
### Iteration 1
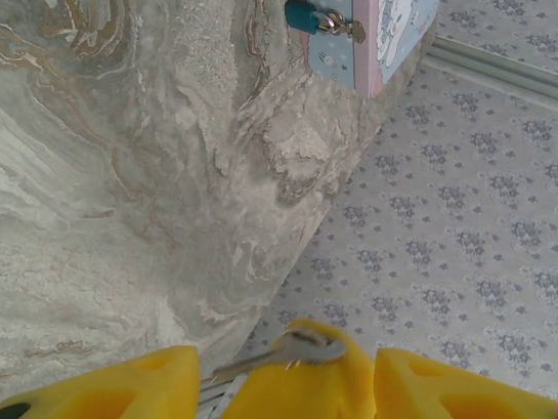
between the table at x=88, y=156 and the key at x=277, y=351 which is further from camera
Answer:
the table

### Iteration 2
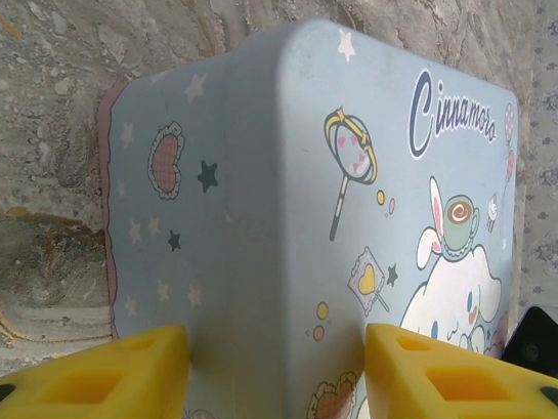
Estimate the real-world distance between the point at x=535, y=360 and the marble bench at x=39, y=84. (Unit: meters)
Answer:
approximately 0.221 m
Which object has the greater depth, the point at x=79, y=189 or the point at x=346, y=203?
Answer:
the point at x=79, y=189
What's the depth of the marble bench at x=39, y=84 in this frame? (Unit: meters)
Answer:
approximately 0.104 m
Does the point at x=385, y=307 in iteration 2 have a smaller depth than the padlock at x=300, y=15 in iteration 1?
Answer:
yes
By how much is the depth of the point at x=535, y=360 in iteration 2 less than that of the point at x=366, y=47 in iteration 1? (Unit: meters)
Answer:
0.141 m
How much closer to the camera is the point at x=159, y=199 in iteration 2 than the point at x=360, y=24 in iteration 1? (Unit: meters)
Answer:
0.208 m
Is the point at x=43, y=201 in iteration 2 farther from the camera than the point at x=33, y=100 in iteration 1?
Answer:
no
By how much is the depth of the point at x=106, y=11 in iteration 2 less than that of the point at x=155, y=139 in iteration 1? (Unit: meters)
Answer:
0.167 m
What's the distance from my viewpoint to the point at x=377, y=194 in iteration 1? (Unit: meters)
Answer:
approximately 0.762 m
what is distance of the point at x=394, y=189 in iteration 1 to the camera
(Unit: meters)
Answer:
approximately 0.756 m
